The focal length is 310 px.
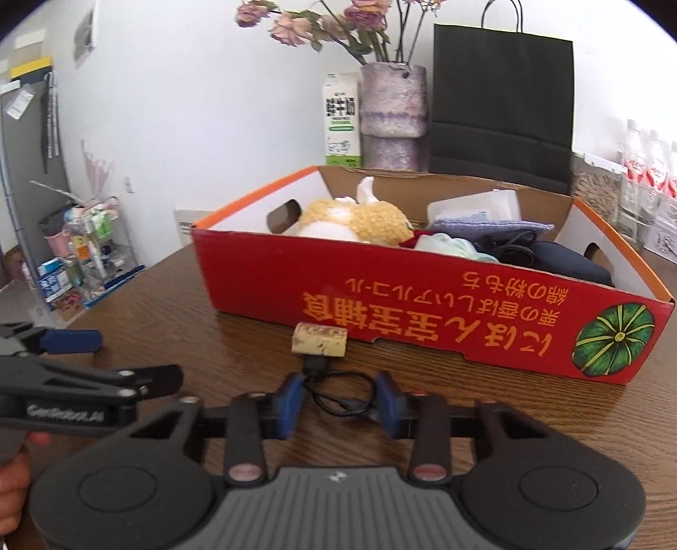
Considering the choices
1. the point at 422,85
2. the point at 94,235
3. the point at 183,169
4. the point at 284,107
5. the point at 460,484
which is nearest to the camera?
the point at 460,484

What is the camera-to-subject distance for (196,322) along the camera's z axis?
0.231m

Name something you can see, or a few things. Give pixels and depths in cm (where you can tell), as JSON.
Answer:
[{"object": "red box", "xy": [423, 309], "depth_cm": 16.9}, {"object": "black cable", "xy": [339, 391]}, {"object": "small yellowish block", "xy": [320, 339], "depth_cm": 18.2}]

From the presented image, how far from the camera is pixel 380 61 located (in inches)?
16.94

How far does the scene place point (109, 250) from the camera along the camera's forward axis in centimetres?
151.6

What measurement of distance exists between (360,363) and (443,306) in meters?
0.061

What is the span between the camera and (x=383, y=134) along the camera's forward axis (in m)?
0.507

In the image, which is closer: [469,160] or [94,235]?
[469,160]

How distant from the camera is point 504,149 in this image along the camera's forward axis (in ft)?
1.411

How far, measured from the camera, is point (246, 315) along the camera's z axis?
0.750 ft

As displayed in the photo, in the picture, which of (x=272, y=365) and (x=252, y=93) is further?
(x=252, y=93)

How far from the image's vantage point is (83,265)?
4.530ft

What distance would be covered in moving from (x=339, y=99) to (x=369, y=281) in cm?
53.2

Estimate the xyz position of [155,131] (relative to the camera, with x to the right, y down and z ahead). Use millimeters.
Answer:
(-708, -674, 924)

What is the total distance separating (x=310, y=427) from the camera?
153mm

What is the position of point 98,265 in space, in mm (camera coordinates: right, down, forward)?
(-1256, -214, 1281)

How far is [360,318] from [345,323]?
0.011 m

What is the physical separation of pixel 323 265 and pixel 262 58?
2.598 feet
